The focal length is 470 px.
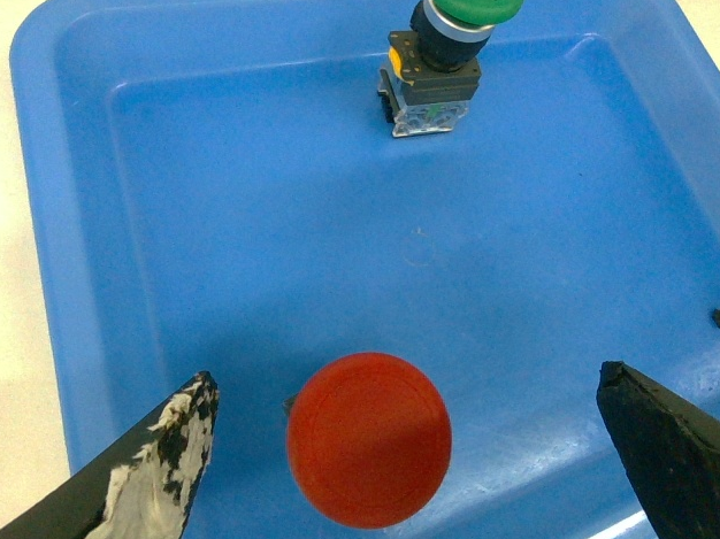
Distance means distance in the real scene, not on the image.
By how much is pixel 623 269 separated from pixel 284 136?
0.577 ft

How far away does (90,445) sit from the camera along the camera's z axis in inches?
5.15

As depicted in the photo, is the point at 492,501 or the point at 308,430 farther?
the point at 492,501

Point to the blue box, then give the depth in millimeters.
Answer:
[75,283], 146 millimeters

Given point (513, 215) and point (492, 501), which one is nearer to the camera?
point (492, 501)

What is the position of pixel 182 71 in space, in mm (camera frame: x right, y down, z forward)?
(-79, -89, 212)

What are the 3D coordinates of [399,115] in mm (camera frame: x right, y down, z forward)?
(18, -68, 207)

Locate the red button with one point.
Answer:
[368, 438]

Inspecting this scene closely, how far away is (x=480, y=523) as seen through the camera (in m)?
0.168

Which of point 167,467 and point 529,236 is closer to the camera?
point 167,467

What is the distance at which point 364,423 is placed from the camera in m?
0.105

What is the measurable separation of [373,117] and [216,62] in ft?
0.246

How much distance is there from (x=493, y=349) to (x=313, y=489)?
0.392 feet

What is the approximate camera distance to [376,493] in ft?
0.329

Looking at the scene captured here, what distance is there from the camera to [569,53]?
0.272m

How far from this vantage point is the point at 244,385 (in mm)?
172

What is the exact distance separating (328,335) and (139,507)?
0.117 m

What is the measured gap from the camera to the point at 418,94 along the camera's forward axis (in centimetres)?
19.6

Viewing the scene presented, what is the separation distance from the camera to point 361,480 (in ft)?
0.331
